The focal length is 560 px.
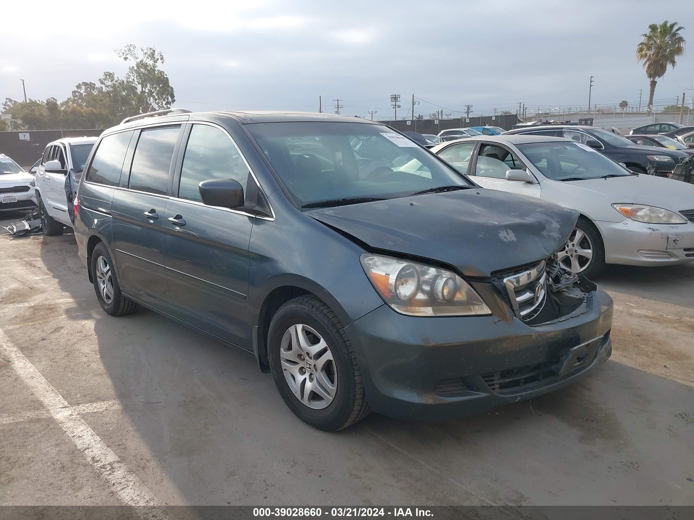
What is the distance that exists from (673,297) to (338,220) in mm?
4130

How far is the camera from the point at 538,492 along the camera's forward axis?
2615mm

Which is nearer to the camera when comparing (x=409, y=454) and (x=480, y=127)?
(x=409, y=454)

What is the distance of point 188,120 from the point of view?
424 cm

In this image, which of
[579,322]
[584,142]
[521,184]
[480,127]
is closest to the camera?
[579,322]

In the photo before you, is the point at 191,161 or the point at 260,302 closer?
the point at 260,302

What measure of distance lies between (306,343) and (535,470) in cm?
135

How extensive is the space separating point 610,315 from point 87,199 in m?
4.74

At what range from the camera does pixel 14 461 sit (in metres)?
3.08

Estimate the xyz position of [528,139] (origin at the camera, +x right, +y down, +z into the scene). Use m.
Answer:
(2.35, -1.57, 7.23)

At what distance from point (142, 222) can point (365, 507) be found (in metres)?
2.90

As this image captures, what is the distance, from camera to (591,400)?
11.4 ft

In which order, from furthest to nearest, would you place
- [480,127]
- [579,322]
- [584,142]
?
[480,127] → [584,142] → [579,322]

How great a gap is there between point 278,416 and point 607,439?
74.2 inches

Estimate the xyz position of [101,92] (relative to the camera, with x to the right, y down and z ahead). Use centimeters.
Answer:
(-2511, -1707, 5712)

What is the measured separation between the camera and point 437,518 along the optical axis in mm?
2480

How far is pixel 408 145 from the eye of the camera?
4.48 meters

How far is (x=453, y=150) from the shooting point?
7812mm

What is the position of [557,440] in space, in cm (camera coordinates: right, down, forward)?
(115, 98, 305)

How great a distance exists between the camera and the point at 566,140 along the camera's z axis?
24.1ft

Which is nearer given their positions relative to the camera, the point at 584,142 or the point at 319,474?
the point at 319,474

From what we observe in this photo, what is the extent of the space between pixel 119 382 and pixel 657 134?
81.2ft

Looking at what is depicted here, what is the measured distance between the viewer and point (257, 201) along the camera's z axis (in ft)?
11.2
